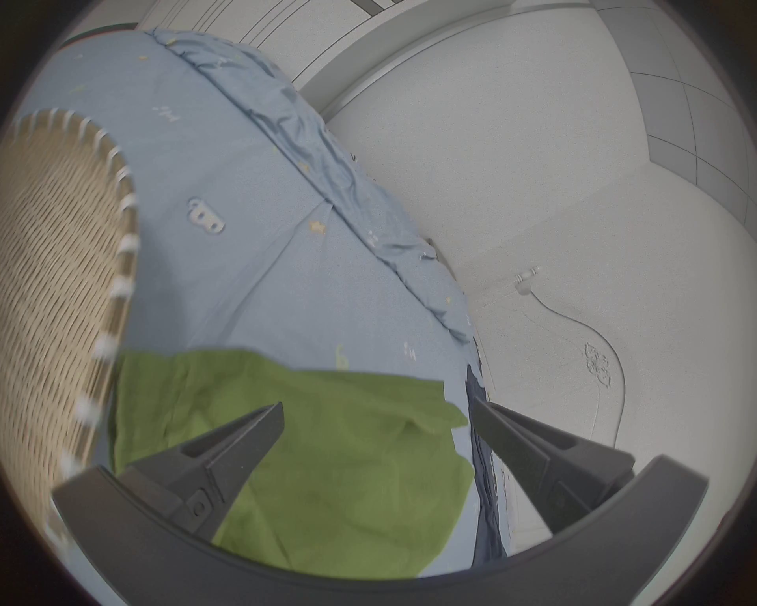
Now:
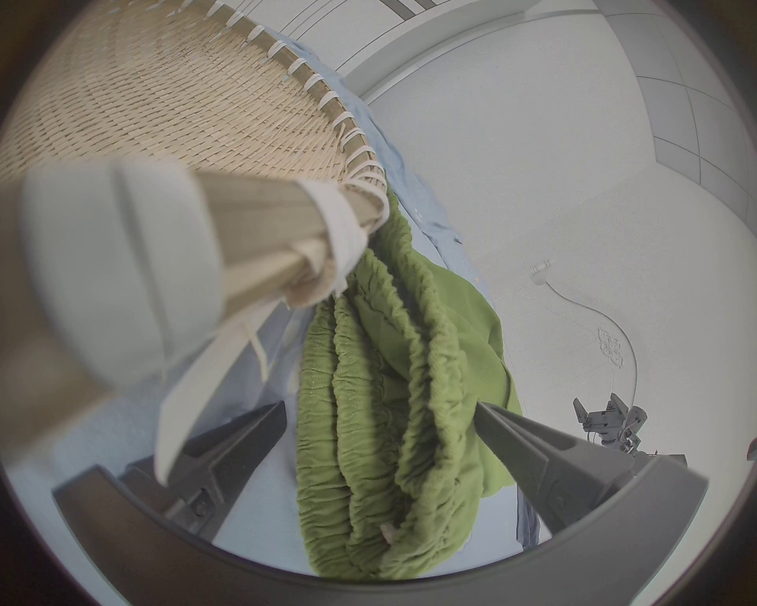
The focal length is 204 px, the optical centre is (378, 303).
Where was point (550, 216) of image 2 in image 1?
[537, 219]
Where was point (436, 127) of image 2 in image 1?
[413, 129]
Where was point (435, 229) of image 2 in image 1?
[394, 251]
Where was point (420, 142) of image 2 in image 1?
[397, 146]
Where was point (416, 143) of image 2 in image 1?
[393, 147]
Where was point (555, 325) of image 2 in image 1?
[540, 339]
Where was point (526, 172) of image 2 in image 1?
[511, 174]
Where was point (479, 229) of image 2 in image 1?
[462, 235]
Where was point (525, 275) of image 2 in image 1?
[510, 284]
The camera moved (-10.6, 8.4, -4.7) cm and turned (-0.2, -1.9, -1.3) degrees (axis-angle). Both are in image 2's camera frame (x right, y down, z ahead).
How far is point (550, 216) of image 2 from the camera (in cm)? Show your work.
Same point in image 1: (537, 219)
Lens distortion: too large to triangulate
Estimated depth: about 136.5 cm
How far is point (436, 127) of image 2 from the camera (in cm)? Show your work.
Same point in image 1: (413, 129)
Lens distortion: too large to triangulate
Estimated depth: about 109.2 cm
